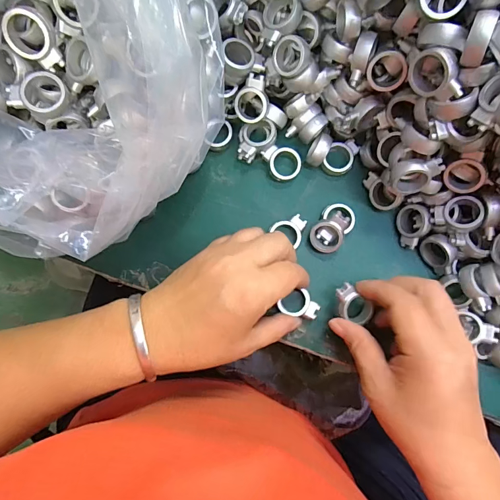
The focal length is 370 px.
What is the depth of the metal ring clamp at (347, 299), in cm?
27.6
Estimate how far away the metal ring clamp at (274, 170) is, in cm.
30.1
